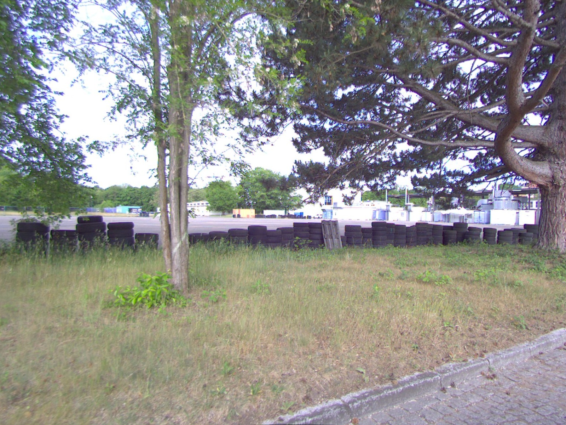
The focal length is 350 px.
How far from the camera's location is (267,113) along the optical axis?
295 centimetres

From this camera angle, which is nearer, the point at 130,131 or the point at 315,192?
the point at 130,131

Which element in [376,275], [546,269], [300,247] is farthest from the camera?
[300,247]

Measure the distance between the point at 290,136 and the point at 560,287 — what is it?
6.99 m

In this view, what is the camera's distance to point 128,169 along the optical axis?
21.3 feet

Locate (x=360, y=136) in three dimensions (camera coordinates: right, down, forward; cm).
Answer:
(233, -218, 1036)

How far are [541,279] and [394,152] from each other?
8.57 meters

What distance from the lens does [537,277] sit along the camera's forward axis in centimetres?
663

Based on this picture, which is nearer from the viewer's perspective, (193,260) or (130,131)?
(130,131)

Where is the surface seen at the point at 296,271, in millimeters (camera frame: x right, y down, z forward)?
(257, 1061, 6573)

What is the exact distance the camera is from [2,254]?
305 inches

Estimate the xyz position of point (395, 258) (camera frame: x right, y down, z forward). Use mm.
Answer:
(2540, 985, 7749)

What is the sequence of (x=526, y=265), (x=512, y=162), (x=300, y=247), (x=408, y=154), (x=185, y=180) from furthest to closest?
(x=408, y=154)
(x=300, y=247)
(x=512, y=162)
(x=526, y=265)
(x=185, y=180)

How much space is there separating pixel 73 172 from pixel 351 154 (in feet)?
24.5

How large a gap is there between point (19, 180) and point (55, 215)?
964mm

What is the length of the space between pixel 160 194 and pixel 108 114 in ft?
6.57

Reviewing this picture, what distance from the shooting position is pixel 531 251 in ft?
30.1

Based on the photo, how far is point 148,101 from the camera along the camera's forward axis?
297 cm

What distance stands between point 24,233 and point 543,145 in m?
14.3

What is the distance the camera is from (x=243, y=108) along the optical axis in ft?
9.77

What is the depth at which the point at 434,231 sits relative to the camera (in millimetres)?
16400

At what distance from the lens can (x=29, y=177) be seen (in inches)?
316

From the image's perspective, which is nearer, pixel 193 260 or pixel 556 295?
pixel 556 295
